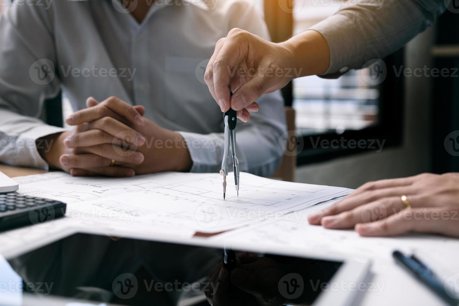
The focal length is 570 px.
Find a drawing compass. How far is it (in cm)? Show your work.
Location: (230, 142)
Edges: (224, 198), (232, 93)
Apparent size = √((232 − 224)² + (198 − 93)²) = 105 px
Actual size ≈ 13.5 cm
Depth = focal length × actual size / apparent size = 570 × 13.5 / 105 = 73.3 cm
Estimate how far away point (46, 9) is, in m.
1.03
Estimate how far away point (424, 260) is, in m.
0.52
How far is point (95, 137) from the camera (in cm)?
81.6
